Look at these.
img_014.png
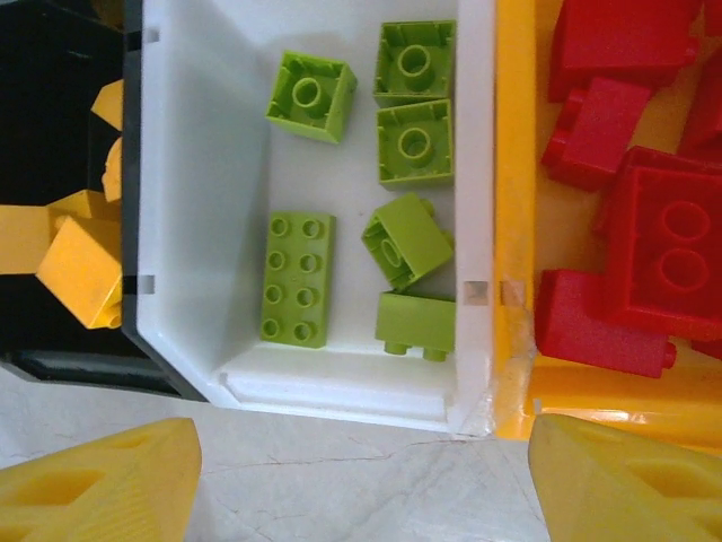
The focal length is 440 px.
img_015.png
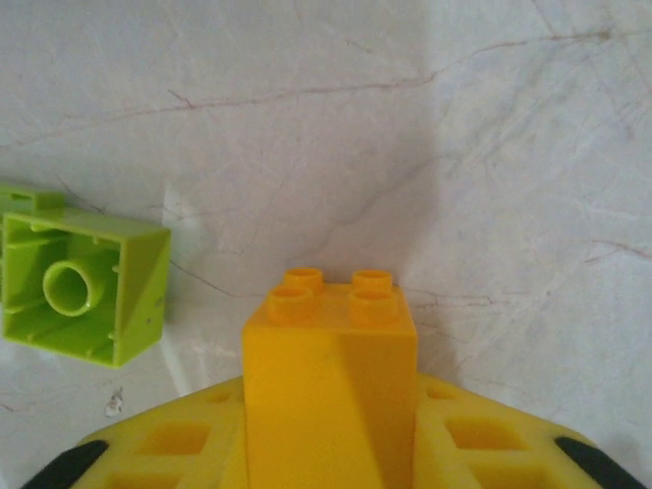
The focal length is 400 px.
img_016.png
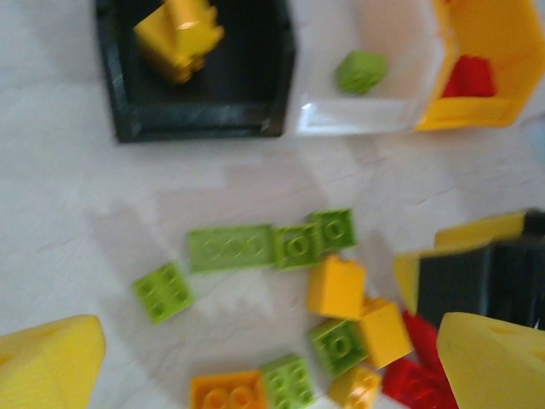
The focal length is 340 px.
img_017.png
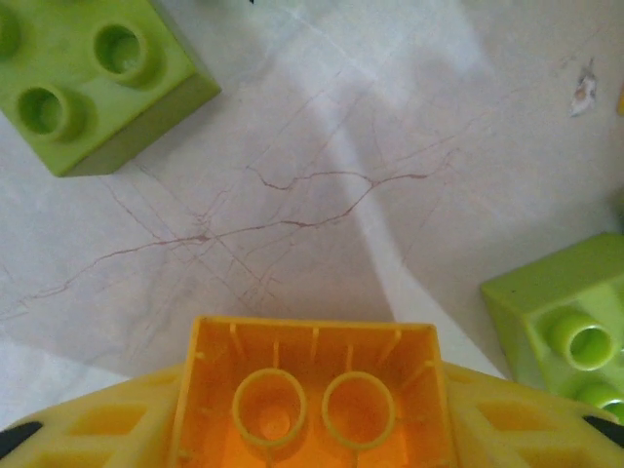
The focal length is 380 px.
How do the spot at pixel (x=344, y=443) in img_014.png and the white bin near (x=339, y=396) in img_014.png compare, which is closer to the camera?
The white bin near (x=339, y=396) in img_014.png is closer.

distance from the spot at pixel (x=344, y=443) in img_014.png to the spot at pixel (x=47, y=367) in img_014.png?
About 15.8 cm.

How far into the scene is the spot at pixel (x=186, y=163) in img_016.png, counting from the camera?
26.1 cm, roughly.

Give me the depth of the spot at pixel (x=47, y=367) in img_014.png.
22.7 cm from the camera.

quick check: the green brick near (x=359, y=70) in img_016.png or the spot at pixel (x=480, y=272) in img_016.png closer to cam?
It looks like the spot at pixel (x=480, y=272) in img_016.png is nearer.

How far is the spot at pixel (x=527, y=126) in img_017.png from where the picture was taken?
Estimated at 8.2 cm.

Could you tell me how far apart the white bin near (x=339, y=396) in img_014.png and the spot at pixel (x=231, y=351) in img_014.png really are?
5.4 cm or so.

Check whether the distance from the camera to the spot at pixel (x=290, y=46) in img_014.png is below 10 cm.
no

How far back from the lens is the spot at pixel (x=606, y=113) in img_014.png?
Looks like 15.3 cm.

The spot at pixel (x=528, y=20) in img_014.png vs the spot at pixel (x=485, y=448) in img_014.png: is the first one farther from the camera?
no

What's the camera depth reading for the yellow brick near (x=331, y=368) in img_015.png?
About 7.1 cm.

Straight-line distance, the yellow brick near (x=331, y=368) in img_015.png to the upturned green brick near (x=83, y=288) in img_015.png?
Best guess: 6.6 cm.

